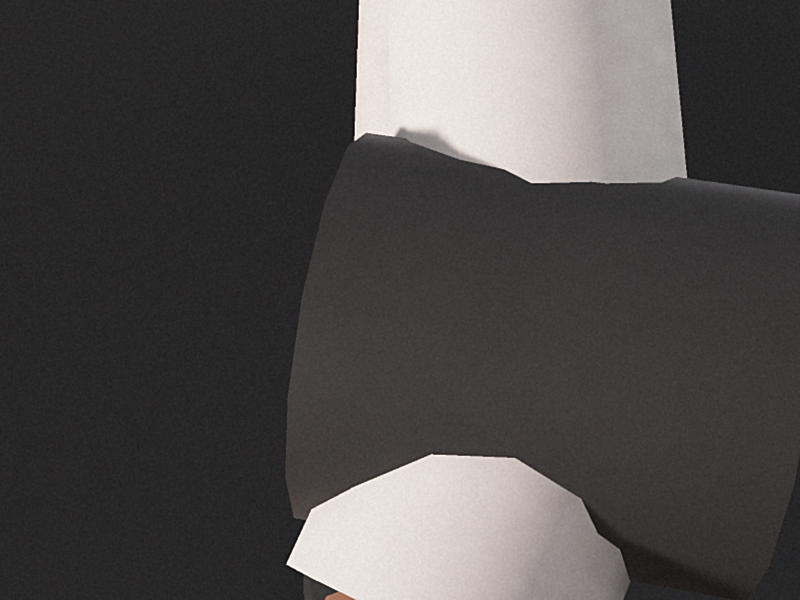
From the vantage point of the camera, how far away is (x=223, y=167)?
110.6 cm

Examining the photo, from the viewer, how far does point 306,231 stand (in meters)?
1.044

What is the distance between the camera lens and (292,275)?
1002 millimetres

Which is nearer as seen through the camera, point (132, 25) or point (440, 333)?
point (440, 333)

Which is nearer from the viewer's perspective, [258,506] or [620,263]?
[620,263]

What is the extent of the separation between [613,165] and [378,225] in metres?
0.057

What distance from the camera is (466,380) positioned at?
25.0 centimetres

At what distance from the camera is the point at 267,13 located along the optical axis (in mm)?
1307

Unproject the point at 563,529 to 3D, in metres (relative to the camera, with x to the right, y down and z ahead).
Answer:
(0.034, 0.048, 0.252)

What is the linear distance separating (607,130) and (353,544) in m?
0.109

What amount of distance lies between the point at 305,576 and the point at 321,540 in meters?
0.504

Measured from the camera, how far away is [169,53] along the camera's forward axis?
1244 millimetres

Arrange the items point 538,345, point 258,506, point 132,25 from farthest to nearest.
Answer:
point 132,25
point 258,506
point 538,345

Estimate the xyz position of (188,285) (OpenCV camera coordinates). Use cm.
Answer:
(-17.4, -1.2, 99.0)

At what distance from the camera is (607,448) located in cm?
24.7

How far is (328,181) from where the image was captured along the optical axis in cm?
109.6

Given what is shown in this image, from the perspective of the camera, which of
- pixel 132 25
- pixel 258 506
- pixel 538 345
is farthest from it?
pixel 132 25

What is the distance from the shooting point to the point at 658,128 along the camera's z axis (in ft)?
0.932

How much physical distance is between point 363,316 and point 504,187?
0.045 m

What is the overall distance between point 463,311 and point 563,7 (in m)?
0.083

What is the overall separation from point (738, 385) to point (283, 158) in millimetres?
906

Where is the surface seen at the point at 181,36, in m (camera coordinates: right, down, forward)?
(-0.231, -0.278, 1.268)
